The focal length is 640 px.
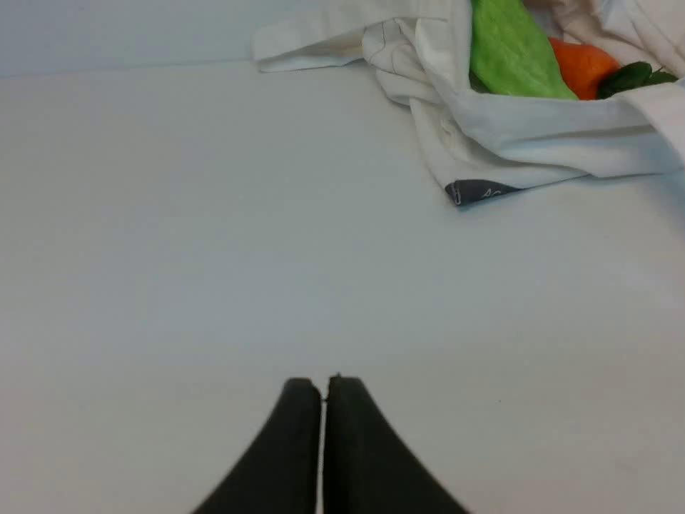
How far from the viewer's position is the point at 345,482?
0.084 meters

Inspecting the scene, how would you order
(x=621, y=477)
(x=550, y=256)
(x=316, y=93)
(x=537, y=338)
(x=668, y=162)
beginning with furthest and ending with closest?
(x=316, y=93) > (x=668, y=162) > (x=550, y=256) > (x=537, y=338) > (x=621, y=477)

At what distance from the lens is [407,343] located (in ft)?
0.989

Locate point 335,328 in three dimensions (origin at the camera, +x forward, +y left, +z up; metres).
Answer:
(0.308, 0.004, -0.034)

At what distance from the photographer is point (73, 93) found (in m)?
0.493

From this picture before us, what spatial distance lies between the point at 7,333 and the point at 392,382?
0.612 feet

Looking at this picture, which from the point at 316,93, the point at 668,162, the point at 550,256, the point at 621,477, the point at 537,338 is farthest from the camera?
the point at 316,93

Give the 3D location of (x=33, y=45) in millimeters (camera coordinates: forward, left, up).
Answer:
(504, 244, 168)

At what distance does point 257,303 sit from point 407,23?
208mm

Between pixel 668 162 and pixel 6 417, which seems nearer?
pixel 6 417

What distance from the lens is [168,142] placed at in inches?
17.18

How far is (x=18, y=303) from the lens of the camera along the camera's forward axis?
321 millimetres

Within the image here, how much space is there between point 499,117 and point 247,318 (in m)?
0.178

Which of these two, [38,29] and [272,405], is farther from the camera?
[38,29]

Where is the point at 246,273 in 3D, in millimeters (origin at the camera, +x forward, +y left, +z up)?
(337, 51, -9)

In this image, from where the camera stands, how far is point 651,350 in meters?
0.298

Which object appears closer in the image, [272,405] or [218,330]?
[272,405]

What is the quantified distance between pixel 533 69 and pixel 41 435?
1.040 feet

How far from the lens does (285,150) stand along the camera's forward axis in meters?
0.428

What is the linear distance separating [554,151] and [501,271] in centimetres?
8.5

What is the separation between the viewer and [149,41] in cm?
51.1

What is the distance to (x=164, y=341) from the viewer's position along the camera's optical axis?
303 mm

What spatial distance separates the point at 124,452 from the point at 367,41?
332mm
